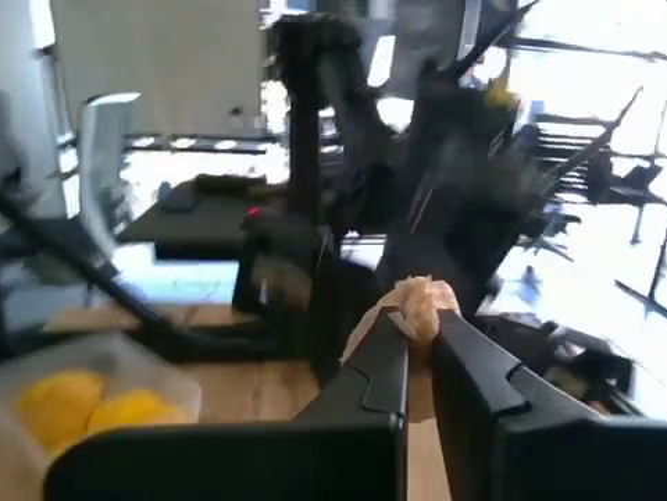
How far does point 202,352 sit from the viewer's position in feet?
1.996

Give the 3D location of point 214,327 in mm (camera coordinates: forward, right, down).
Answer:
(650, -163, 107)

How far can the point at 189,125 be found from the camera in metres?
2.736

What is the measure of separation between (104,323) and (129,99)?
153.8cm

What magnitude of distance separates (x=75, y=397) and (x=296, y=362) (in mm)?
250

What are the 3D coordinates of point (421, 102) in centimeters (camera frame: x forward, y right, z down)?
(25.7, 5.1, -8.6)

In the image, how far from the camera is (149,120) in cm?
272.1

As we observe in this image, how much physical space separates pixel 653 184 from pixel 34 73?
137.51 inches

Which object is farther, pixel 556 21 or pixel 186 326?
pixel 556 21

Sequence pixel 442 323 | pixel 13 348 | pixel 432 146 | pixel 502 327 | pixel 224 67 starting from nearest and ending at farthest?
pixel 442 323
pixel 432 146
pixel 13 348
pixel 502 327
pixel 224 67

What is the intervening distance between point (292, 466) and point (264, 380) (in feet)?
1.835

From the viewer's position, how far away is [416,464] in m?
0.435

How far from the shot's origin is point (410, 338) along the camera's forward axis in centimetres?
8.8

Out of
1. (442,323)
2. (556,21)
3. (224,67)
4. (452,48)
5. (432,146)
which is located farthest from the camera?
(556,21)

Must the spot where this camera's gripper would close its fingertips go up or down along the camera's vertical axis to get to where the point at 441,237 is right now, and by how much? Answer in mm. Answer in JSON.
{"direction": "up", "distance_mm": 26}

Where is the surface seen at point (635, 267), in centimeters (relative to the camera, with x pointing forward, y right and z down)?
(320.2, 231.4, 13.3)

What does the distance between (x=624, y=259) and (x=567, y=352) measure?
3385mm

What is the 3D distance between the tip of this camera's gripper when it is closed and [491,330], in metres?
0.612

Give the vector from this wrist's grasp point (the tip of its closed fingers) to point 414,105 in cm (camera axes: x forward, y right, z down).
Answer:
(15.2, 2.5, -10.3)

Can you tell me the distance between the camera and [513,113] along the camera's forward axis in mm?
245

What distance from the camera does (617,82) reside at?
3238 millimetres

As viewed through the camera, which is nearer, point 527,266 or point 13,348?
point 13,348

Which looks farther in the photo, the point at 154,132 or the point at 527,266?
the point at 527,266

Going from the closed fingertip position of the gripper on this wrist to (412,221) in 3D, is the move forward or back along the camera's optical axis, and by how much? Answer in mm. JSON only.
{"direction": "forward", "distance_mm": 145}

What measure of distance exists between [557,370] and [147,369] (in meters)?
0.488

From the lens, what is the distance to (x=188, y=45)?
8.428 ft

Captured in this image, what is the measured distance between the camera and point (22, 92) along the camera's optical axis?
8.249ft
